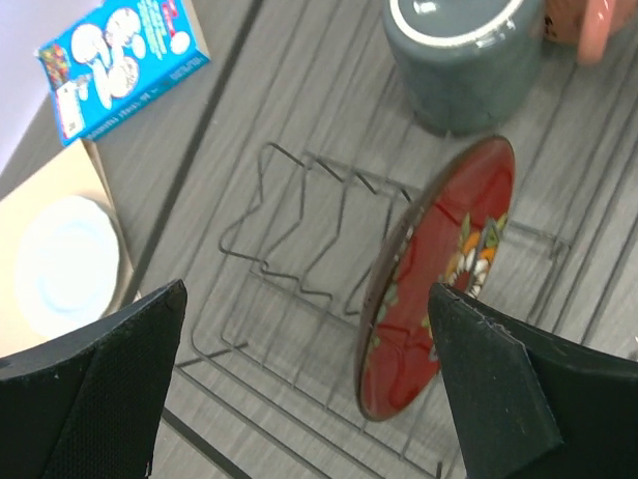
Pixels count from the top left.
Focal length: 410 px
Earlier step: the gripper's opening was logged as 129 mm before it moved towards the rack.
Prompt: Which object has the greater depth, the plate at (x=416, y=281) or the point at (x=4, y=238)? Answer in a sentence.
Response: In this photo, of the plate at (x=416, y=281) and the point at (x=4, y=238), the more distant one is the point at (x=4, y=238).

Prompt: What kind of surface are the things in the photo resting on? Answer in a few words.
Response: A grey wood-look surface

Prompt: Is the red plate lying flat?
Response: No, the red plate is standing on its edge.

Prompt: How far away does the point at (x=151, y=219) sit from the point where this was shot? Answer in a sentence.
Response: In this image, the depth of the point at (x=151, y=219) is roughly 16.2 in.

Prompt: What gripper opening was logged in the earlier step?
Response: The logged gripper opening was 129 mm.

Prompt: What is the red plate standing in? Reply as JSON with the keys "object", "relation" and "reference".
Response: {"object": "red plate", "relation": "in", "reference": "wire rack"}

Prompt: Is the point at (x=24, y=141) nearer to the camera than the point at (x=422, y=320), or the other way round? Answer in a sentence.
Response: Weighing the point at (x=422, y=320) against the point at (x=24, y=141) for camera distance, the nearer is the point at (x=422, y=320).

